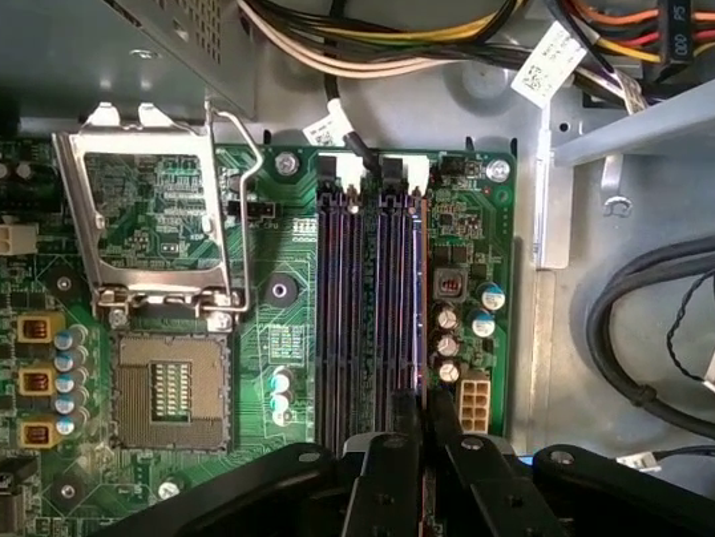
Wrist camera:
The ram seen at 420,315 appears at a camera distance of 17.2 centimetres.
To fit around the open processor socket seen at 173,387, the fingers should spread 4.0 centimetres.
